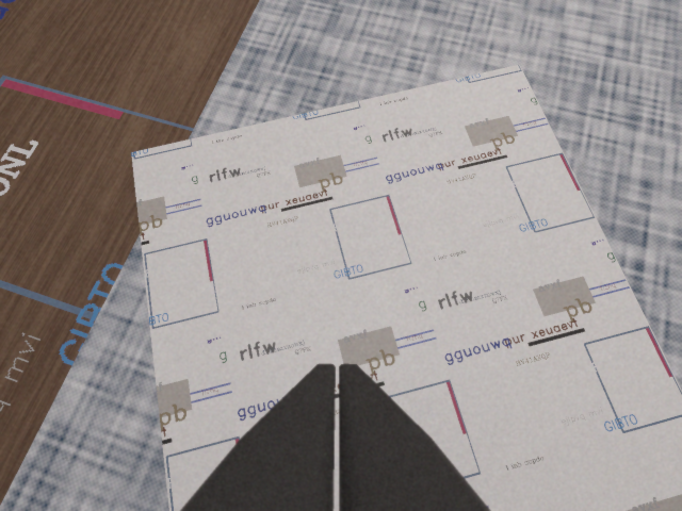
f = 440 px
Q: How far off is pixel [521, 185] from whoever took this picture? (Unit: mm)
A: 214
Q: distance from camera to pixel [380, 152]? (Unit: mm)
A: 223
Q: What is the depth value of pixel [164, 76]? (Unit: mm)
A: 244
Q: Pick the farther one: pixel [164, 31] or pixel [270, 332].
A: pixel [164, 31]
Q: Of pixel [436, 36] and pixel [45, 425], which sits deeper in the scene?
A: pixel [436, 36]
